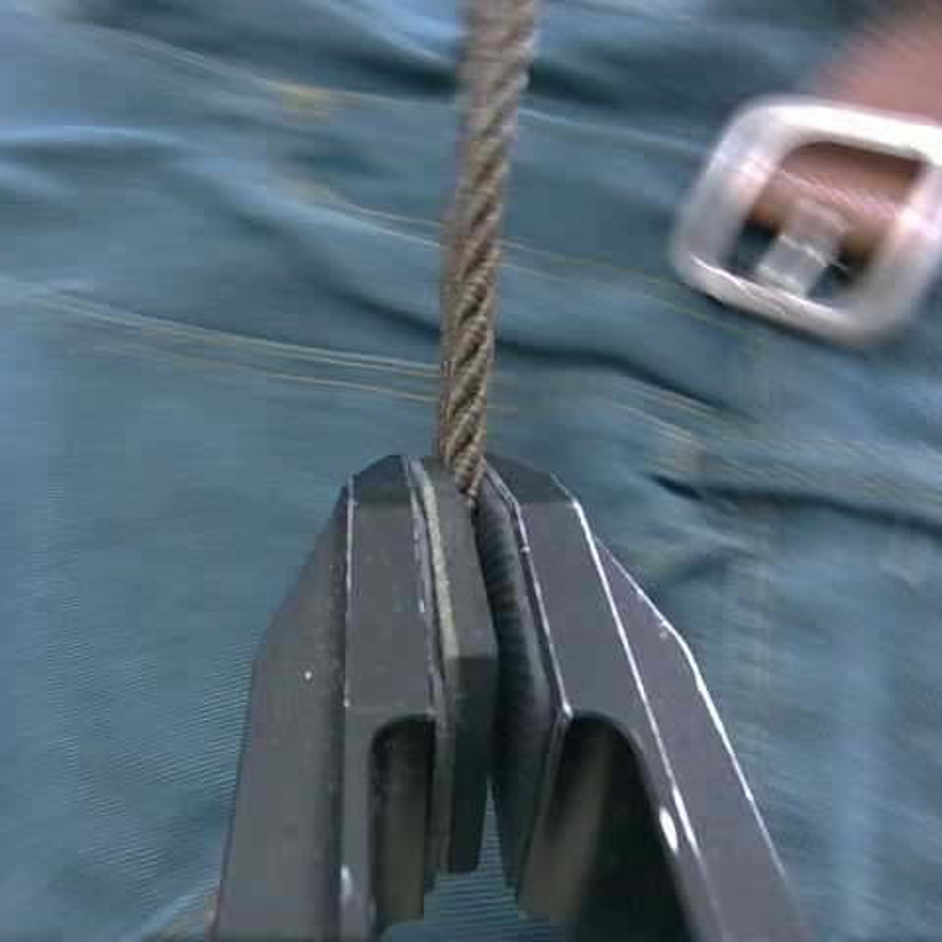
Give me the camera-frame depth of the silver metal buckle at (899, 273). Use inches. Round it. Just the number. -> 6
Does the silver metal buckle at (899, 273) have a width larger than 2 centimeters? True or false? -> True.
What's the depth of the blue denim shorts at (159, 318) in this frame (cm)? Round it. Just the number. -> 20
